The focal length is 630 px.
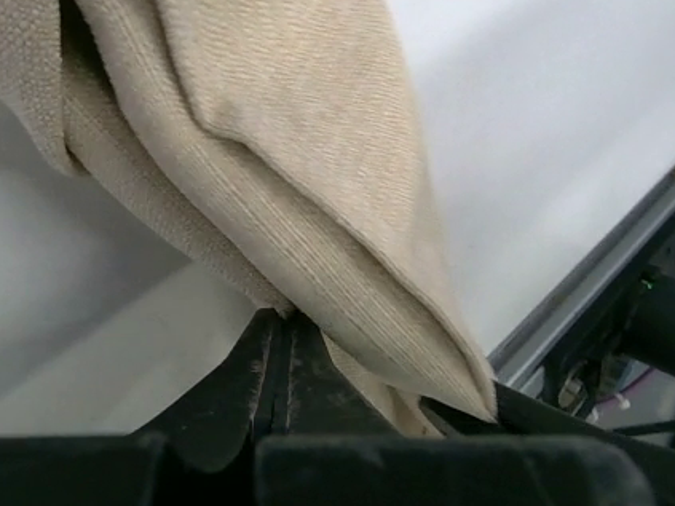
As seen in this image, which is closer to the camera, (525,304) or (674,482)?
(674,482)

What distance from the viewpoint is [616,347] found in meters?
0.43

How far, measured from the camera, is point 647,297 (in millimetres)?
418

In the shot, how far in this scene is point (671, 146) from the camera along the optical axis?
417 millimetres

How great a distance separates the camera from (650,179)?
412mm

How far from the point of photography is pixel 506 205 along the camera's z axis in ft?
0.93

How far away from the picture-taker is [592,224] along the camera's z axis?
14.35 inches

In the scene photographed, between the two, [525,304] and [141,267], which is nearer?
[141,267]

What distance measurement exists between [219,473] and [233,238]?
0.08 metres

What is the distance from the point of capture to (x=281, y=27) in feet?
0.40

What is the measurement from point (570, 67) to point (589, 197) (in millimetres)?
91

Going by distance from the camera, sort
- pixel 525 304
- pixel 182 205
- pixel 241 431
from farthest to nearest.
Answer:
pixel 525 304
pixel 182 205
pixel 241 431

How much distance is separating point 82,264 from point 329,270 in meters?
0.06

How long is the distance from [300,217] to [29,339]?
72mm

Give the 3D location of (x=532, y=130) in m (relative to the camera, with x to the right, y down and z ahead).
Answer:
(0.084, -0.053, 0.275)

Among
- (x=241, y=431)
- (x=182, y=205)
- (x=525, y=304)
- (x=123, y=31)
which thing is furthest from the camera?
(x=525, y=304)

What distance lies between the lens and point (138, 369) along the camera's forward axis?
165mm

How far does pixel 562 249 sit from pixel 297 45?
10.23 inches

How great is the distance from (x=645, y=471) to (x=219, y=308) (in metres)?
0.11

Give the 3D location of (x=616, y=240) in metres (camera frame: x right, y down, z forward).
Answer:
(0.176, -0.008, 0.401)

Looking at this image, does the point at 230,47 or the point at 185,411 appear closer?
the point at 185,411

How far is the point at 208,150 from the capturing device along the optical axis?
107 millimetres

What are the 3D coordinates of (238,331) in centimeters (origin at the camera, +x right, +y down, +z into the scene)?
(-3.0, 2.4, 18.7)
